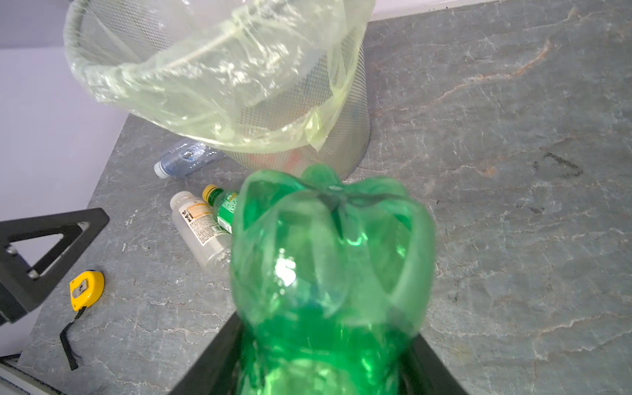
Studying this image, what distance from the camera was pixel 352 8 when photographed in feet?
0.513

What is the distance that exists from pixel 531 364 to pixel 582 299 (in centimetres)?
8.6

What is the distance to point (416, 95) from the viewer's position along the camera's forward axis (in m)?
0.398

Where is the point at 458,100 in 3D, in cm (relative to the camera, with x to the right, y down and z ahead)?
(22.2, -14.2, 37.3)

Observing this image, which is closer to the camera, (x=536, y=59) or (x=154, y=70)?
(x=154, y=70)

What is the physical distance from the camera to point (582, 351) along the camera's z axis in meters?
0.259

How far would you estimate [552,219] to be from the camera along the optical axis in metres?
0.296

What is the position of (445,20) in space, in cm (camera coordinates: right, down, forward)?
(23.3, -29.8, 42.3)

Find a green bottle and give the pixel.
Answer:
(326, 258)

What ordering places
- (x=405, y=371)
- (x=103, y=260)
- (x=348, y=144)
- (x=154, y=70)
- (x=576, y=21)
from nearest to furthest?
1. (x=405, y=371)
2. (x=154, y=70)
3. (x=348, y=144)
4. (x=576, y=21)
5. (x=103, y=260)

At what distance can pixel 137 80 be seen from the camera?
14.0cm

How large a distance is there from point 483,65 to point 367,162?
233 millimetres

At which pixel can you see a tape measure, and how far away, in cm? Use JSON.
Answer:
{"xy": [86, 288], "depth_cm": 46.3}

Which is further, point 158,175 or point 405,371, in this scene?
point 158,175

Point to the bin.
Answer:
[352,114]

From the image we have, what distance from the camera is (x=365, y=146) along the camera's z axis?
15.14 inches

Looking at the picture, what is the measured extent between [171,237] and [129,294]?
0.378 ft

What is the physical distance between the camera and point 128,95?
151 mm

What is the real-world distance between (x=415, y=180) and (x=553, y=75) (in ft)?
0.792

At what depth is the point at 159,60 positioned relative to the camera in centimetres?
13.1
